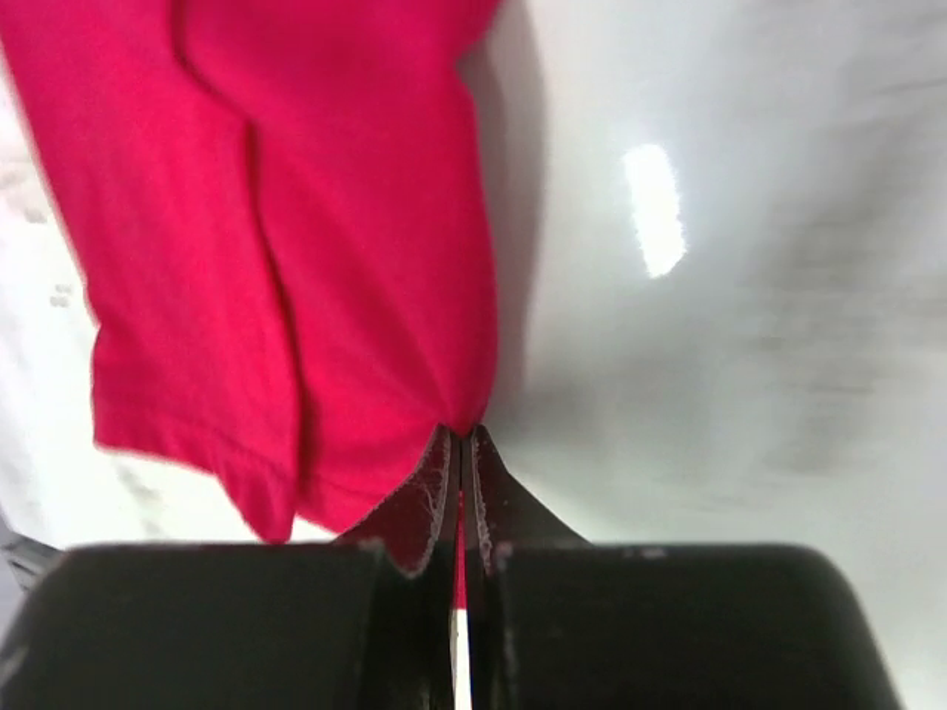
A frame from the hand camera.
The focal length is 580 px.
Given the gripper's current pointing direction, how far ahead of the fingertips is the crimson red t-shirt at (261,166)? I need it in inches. 2.5in
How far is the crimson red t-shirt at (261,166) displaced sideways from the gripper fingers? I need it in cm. left 5.6cm
